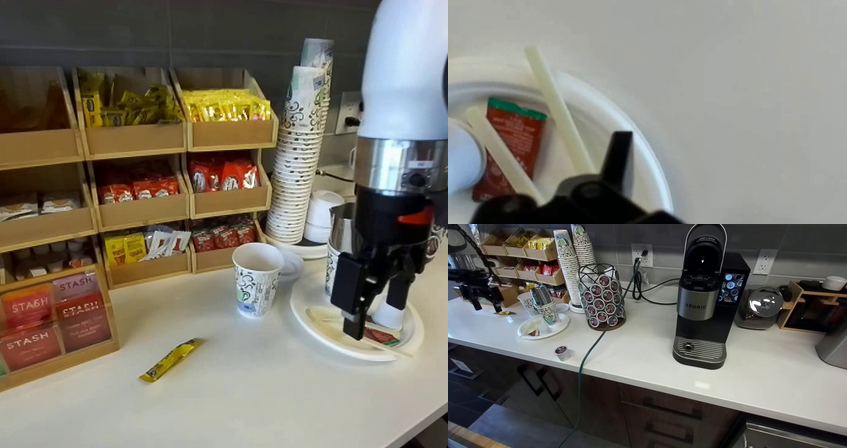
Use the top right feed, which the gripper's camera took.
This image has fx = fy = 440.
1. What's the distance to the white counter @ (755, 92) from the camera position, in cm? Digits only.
29.1
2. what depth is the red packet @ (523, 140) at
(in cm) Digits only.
28.9
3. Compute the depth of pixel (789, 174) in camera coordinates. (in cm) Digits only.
30.6
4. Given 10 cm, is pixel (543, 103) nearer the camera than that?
no
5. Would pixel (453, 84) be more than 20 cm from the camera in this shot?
yes
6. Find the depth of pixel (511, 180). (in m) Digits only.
0.292
